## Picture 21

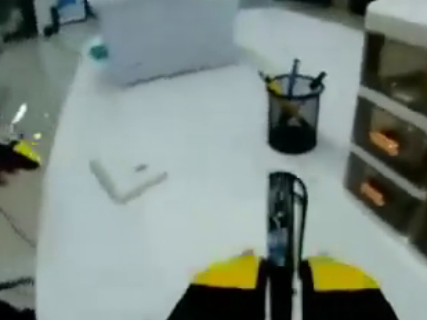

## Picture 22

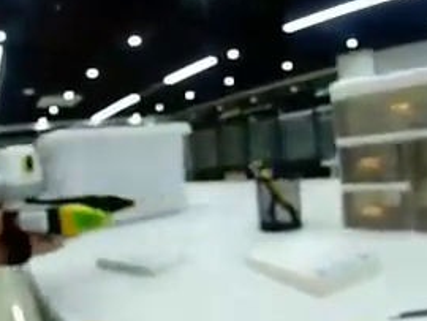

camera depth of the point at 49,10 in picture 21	5575 mm.
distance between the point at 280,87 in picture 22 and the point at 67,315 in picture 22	5681 mm.
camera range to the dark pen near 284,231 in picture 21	114 mm.
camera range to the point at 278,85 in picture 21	387 mm.
